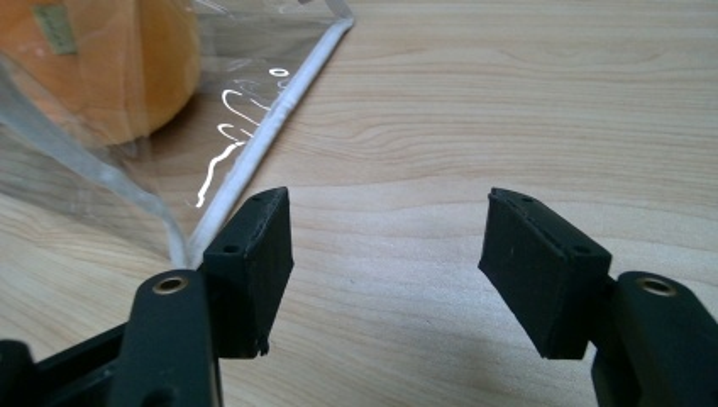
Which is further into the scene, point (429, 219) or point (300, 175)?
point (300, 175)

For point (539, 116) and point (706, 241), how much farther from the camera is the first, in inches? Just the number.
1.9

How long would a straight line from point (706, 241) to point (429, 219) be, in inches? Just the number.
3.9

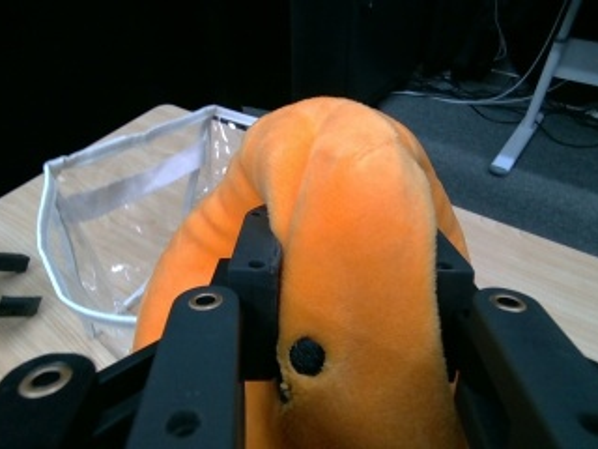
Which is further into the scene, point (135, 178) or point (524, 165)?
point (524, 165)

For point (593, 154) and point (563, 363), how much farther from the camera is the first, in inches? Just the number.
58.8

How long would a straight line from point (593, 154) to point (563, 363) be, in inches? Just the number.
73.9

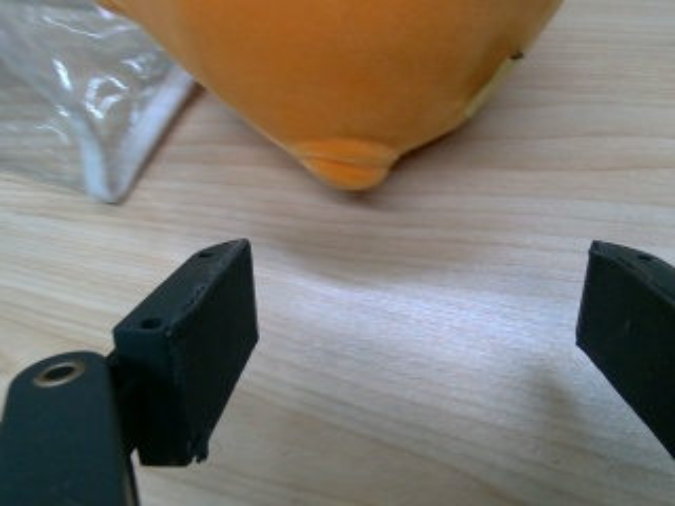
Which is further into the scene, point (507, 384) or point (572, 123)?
point (572, 123)

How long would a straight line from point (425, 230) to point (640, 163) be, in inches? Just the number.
2.9

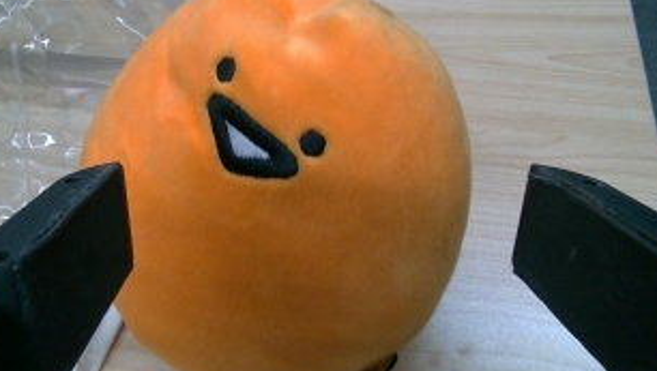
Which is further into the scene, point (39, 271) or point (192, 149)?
point (192, 149)

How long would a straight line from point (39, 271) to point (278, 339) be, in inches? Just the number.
2.9

